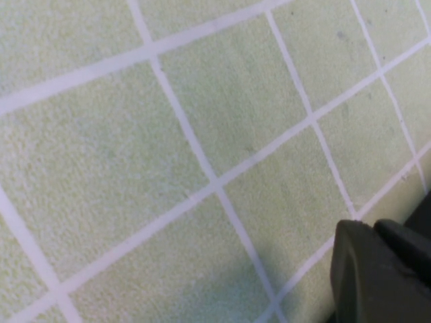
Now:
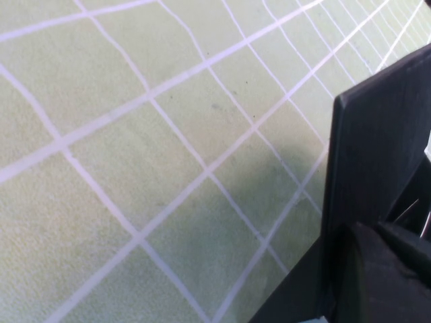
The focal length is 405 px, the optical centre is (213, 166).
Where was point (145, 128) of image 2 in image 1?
[251, 49]
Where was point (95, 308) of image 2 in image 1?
[152, 256]
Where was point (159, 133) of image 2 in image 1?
[267, 59]
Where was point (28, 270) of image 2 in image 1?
[87, 199]
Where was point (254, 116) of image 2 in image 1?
[383, 58]
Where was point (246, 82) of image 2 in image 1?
[386, 10]
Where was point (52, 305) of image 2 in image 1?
[106, 244]
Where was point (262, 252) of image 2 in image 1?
hidden
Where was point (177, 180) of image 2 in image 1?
[274, 122]
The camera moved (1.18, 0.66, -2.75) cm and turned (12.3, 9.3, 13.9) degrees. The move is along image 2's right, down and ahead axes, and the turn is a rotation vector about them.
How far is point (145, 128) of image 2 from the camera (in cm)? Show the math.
Same point in image 1: (251, 49)
Lens distortion: small
Corrected for the turn = (251, 49) rotated by (-12.3, -9.3, -13.9) degrees = (167, 141)
Parallax in x = 167 - 145 = 22 px
Pixels from centre = 167 - 213 = -46 px
Depth = (focal length * move right - pixels from centre * move ahead) / parallax = (405 * 1.18 - (-46) * (-2.75)) / 22 = (477.9 - 126.5) / 22 = 351.4 / 22 = 16.0 cm
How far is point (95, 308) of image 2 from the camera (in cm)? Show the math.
Same point in image 1: (152, 256)
Lens distortion: small
Corrected for the turn = (152, 256) rotated by (-12.3, -9.3, -13.9) degrees = (113, 380)
Parallax in y = 380 - 308 = 72 px
Pixels from centre = 380 - 166 = 214 px
Depth = (focal length * move down - pixels from centre * move ahead) / parallax = (405 * 0.66 - 214 * (-2.75)) / 72 = (267.3 - (-588.5)) / 72 = 855.8 / 72 = 11.9 cm
